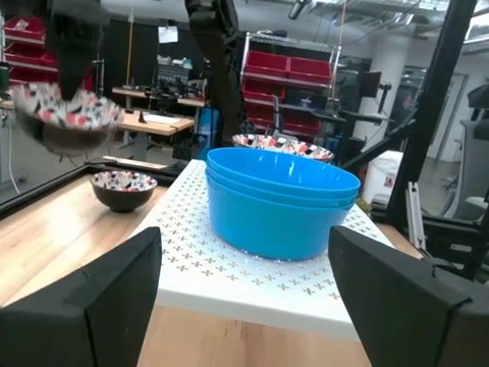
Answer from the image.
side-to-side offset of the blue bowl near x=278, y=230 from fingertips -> 3.0 centimeters to the right
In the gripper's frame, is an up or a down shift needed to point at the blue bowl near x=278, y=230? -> down
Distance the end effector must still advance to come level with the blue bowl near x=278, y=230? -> 10.2 centimeters
